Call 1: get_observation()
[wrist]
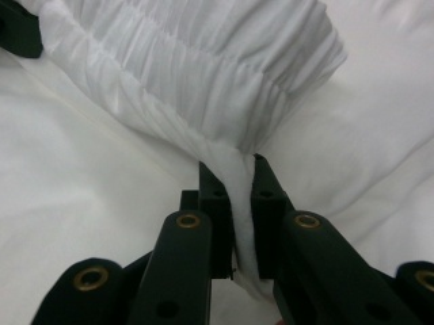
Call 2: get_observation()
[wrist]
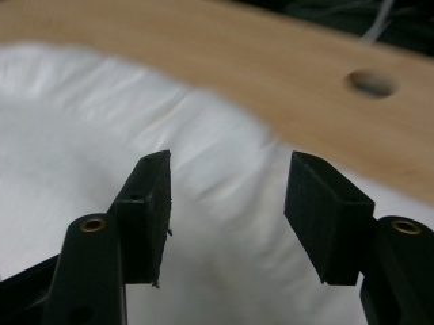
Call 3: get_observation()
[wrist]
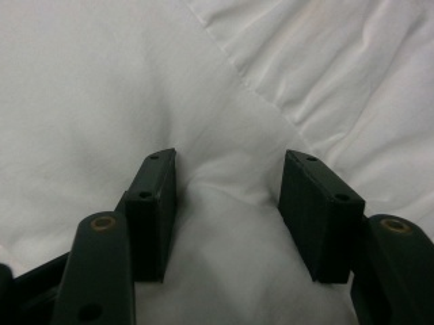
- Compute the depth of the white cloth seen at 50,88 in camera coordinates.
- approximately 5.3 inches
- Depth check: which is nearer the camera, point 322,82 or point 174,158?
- point 174,158
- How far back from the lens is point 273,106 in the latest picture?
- approximately 5.2 inches
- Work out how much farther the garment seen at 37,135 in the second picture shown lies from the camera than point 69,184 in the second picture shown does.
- approximately 1.5 inches
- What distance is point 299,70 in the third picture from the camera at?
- approximately 5.4 inches
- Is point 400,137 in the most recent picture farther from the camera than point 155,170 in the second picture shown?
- yes
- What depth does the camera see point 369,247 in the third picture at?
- approximately 2.7 inches
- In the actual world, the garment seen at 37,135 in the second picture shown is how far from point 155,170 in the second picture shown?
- approximately 8.8 inches
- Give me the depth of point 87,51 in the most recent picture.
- approximately 5.6 inches
